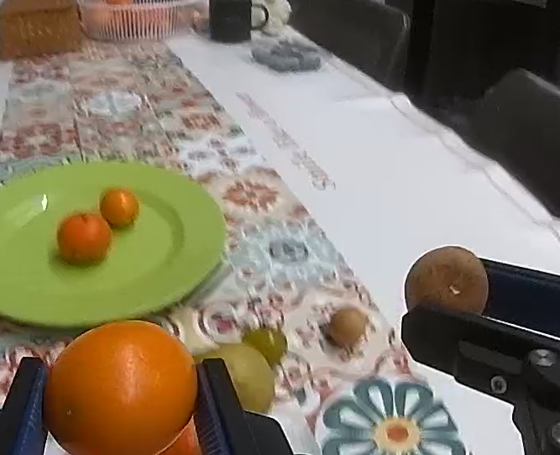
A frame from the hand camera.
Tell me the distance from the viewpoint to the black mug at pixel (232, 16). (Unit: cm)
About 93.7 centimeters
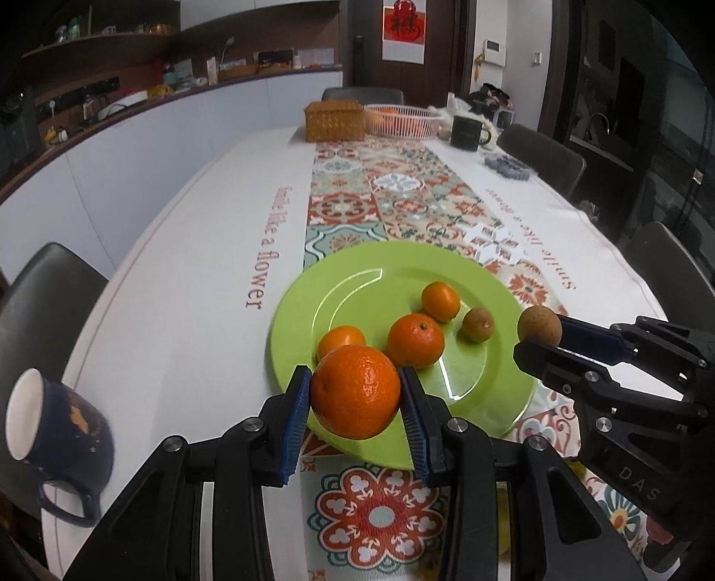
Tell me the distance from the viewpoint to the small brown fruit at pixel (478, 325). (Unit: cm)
About 20.7 centimeters
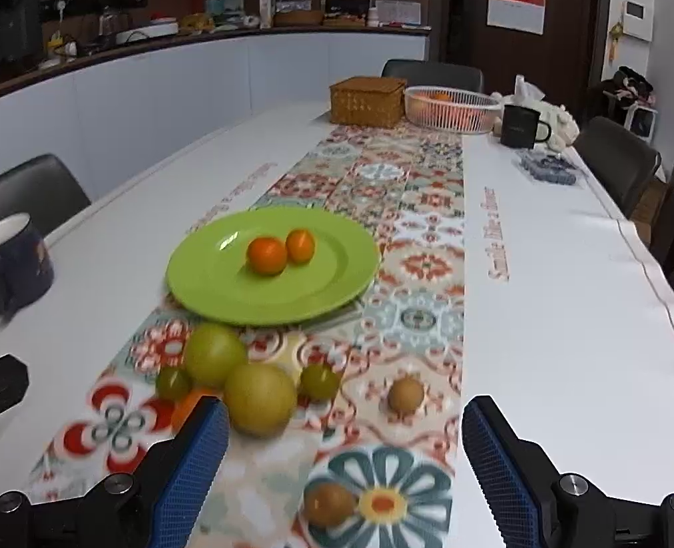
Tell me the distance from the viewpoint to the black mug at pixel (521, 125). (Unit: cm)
About 81.0 centimeters
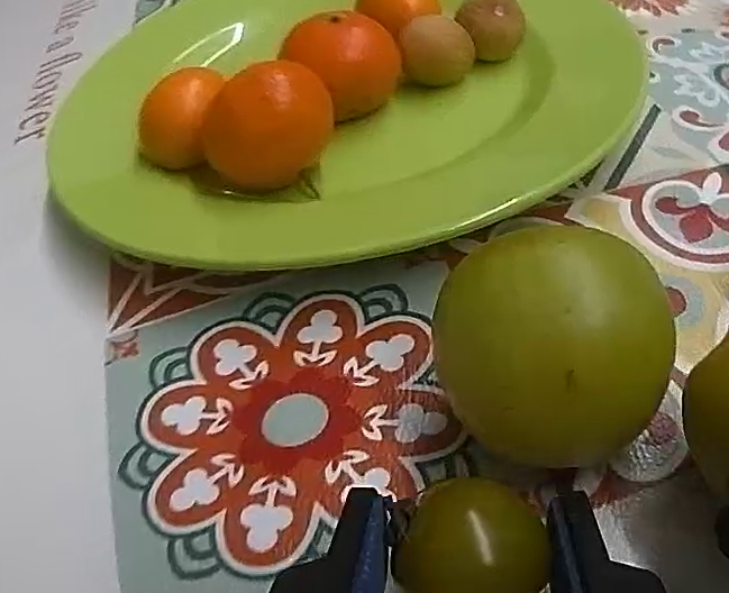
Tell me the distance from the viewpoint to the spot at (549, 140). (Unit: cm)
About 19.4 centimeters
